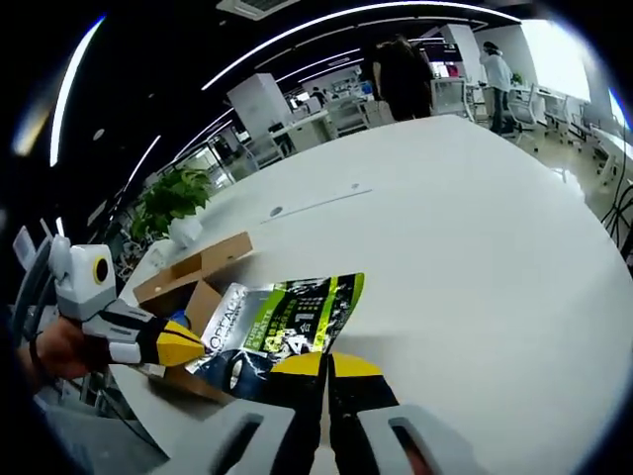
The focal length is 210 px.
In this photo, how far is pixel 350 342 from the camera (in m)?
0.21

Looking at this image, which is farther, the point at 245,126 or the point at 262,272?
the point at 245,126

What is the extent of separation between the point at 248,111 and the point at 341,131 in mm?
3395

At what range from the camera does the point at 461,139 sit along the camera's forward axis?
447mm

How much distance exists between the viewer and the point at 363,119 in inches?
97.11

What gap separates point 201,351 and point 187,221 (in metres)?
0.71

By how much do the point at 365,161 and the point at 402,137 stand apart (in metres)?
0.22

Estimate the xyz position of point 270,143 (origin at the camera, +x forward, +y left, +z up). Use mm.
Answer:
(2878, 861, 1734)

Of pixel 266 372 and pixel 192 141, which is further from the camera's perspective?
pixel 192 141

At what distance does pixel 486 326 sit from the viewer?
0.498 ft

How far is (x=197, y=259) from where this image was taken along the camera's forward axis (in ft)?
1.47

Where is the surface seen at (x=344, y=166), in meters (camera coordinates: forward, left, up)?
(0.575, -0.057, 0.257)

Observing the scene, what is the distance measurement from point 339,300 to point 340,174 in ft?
1.52

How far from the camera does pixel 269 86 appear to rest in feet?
13.43

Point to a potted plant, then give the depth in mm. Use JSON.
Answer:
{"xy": [172, 203], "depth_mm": 580}

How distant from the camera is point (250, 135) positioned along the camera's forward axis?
4.73 m

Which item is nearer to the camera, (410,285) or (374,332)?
(374,332)

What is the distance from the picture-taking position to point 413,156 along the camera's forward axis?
1.508 feet
